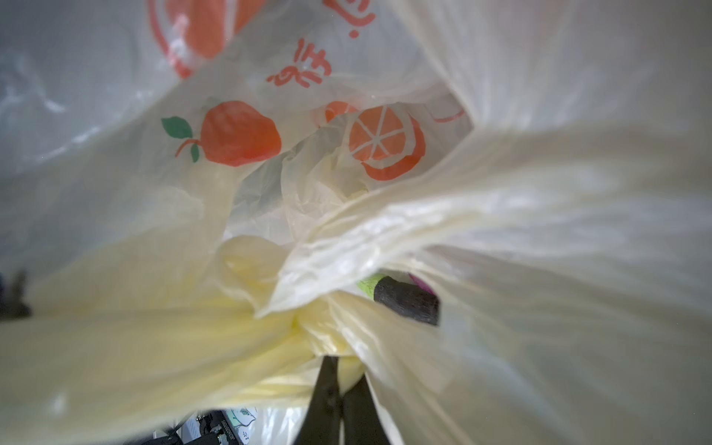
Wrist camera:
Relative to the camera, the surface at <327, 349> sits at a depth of 10 cm.
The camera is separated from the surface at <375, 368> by 9 cm.
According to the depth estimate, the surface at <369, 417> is 6 cm from the camera.
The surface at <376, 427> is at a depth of 6 cm.
